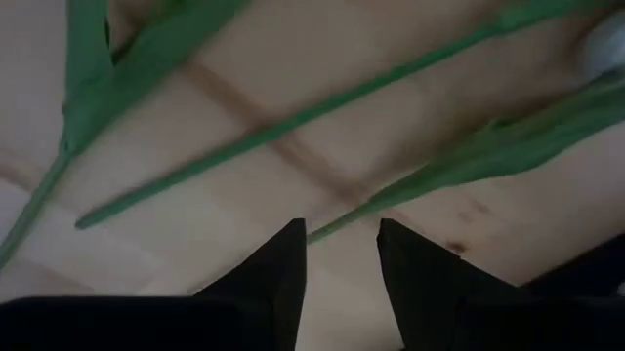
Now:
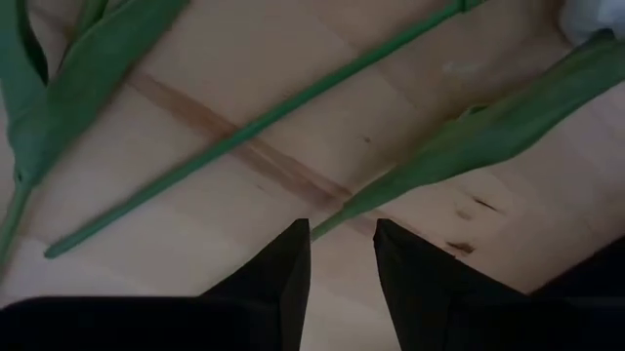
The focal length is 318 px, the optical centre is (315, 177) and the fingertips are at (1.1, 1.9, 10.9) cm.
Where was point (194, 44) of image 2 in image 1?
[249, 40]
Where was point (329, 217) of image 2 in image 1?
[346, 212]
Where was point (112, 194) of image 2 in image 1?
[148, 171]
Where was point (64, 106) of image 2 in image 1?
[126, 83]
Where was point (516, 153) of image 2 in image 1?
[531, 167]
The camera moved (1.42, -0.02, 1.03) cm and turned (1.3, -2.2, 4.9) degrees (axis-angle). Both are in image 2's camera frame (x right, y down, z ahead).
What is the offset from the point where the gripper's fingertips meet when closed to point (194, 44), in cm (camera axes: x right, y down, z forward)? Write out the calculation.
Same point in image 1: (249, 40)
Lens distortion: small
Without the rotation = (249, 40) rotated by (-1.3, 2.2, -4.9) degrees = (251, 55)
Parallax in x = 251 - 194 = 57 px
Pixels from centre = 251 - 315 = -64 px
Depth = (focal length · move right - pixels from centre · move ahead) / parallax = (318 · 1.42 - (-64) · 1.03) / 57 = (451.56 - (-65.92)) / 57 = 517.48 / 57 = 9.1 cm
Right of the camera = (x - centre x) · depth / focal length = (194 - 315) · 9.1 / 318 = -3.5 cm
Down from the camera = (y - centre y) · depth / focal length = (44 - 177) · 9.1 / 318 = -3.8 cm
Offset = (right, down, depth) - fingertips = (-3.5, -3.8, 9.1) - (1.1, 1.9, 10.9) = (-4.6, -5.7, -1.8) cm
Between the fingers? no
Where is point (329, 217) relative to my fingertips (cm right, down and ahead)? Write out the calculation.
Same point in image 1: (346, 212)
Lens distortion: small
Without the rotation = (346, 212) rotated by (-1.3, 2.2, -4.9) degrees = (362, 216)
Parallax in x = 362 - 329 = 33 px
Pixels from centre = 362 - 315 = 47 px
Depth = (focal length · move right - pixels from centre · move ahead) / parallax = (318 · 1.42 - 47 · 1.03) / 33 = (451.56 - 48.41) / 33 = 403.15 / 33 = 12.2 cm
Right of the camera = (x - centre x) · depth / focal length = (329 - 315) · 12.2 / 318 = 0.5 cm
Down from the camera = (y - centre y) · depth / focal length = (217 - 177) · 12.2 / 318 = 1.5 cm
Offset = (right, down, depth) - fingertips = (0.5, 1.5, 12.2) - (1.1, 1.9, 10.9) = (-0.6, -0.4, 1.3) cm
Between the fingers? maybe
